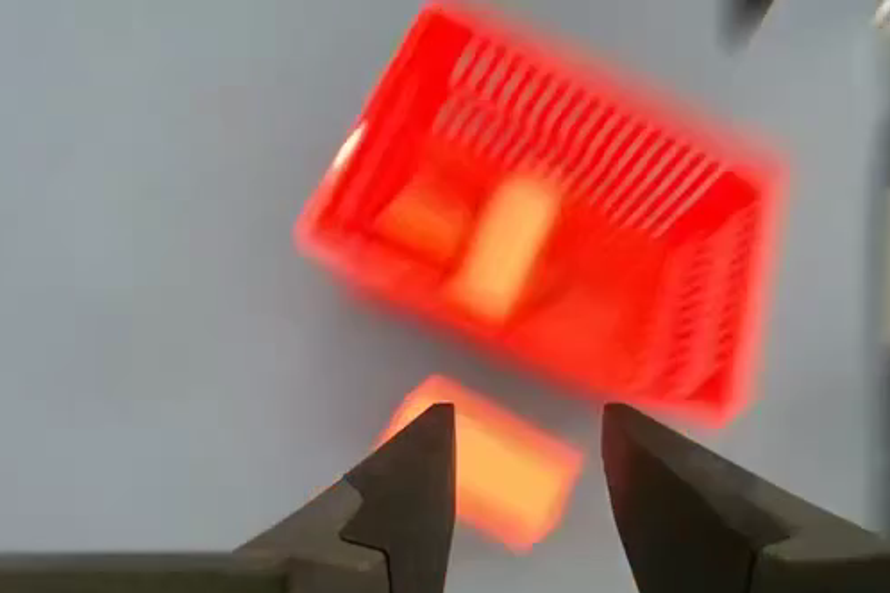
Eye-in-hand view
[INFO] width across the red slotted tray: 11.9 cm
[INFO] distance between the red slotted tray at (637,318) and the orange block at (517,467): 9.8 cm
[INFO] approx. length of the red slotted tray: 16.9 cm
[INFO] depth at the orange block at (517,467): 22.1 cm
